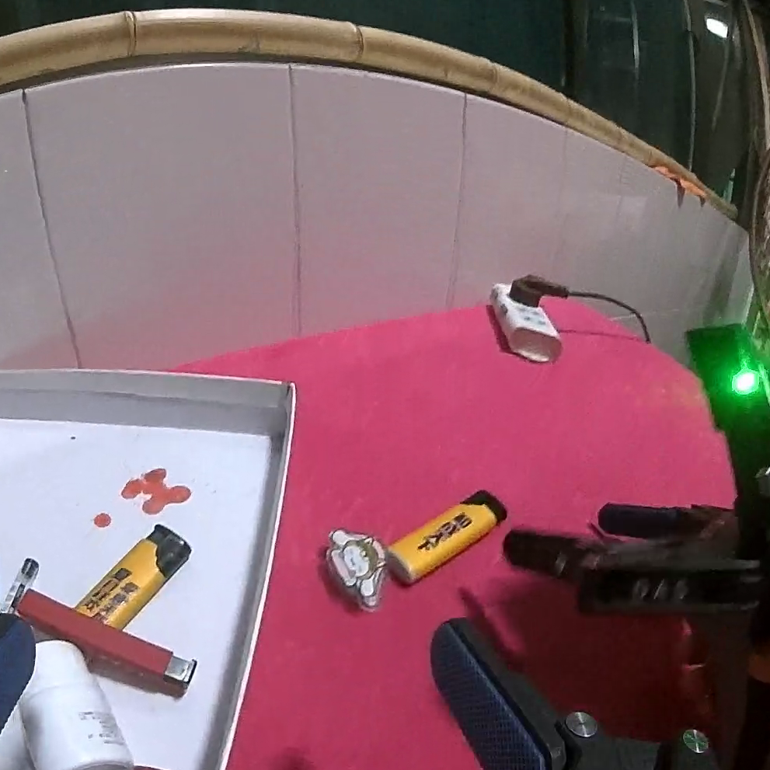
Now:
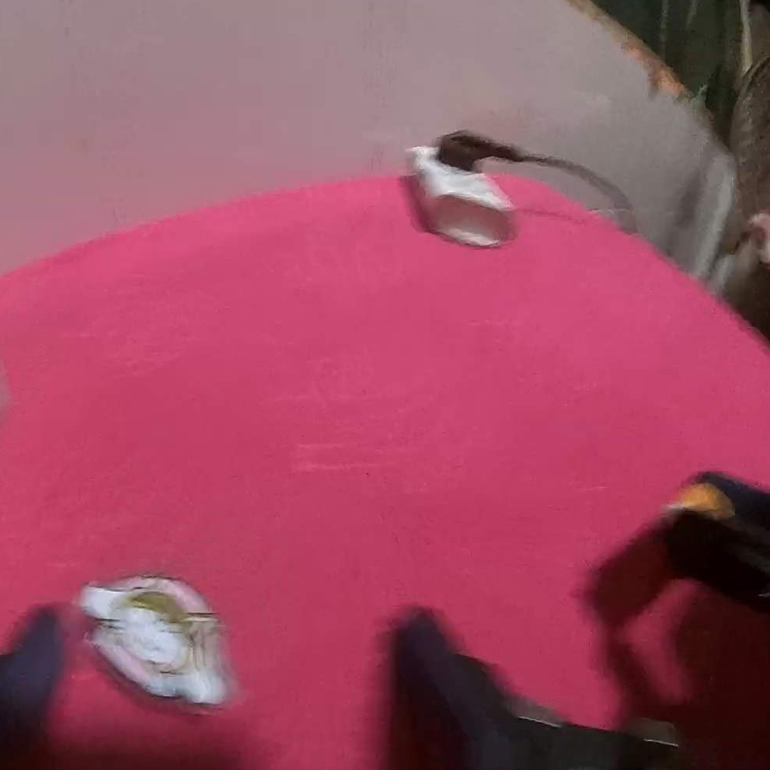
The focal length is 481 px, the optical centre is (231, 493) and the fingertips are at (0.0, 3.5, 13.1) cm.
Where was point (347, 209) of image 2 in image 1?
[436, 336]
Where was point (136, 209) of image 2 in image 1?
[311, 322]
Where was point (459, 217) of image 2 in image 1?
[526, 342]
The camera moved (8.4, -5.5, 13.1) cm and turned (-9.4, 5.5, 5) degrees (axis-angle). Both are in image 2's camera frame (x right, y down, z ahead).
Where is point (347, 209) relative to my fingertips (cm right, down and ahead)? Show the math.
In image 1: (436, 336)
Lens distortion: too large to triangulate
Depth ≈ 26.6 cm
Right of the camera ≈ 7.6 cm
Down from the camera ≈ -18.4 cm
From the fingertips = (right, down, depth) − fingertips = (7.6, -18.4, 26.6) − (0.0, 3.5, 13.1) = (7.6, -21.9, 13.5) cm
Between the fingers? no
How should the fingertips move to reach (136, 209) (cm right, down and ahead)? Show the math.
In image 1: (311, 322)
Lens distortion: too large to triangulate
Depth ≈ 25.4 cm
Right of the camera ≈ -5.8 cm
Down from the camera ≈ -17.5 cm
From the fingertips = (right, down, depth) − fingertips = (-5.8, -17.5, 25.4) − (0.0, 3.5, 13.1) = (-5.8, -21.0, 12.3) cm
Between the fingers? no
